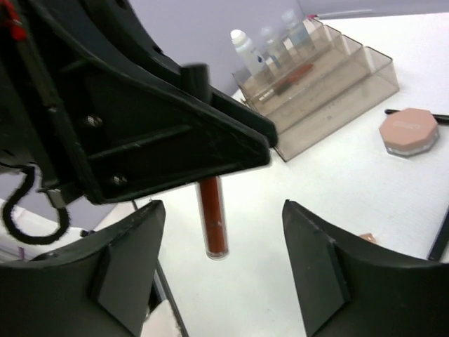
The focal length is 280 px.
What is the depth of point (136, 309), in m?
0.119
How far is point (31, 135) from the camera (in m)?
0.123
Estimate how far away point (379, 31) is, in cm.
56.9
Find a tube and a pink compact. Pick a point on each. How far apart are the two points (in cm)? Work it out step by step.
Tube: pixel (212, 223), depth ~ 14.4 cm
Pink compact: pixel (408, 131), depth ~ 36.3 cm
Difference in the image plane ~ 26.4 cm
Depth difference = 36.3 - 14.4 = 21.9 cm
Straight-line distance = sqrt(difference in the image plane**2 + depth difference**2) = sqrt(26.4**2 + 21.9**2) = 34.3 cm
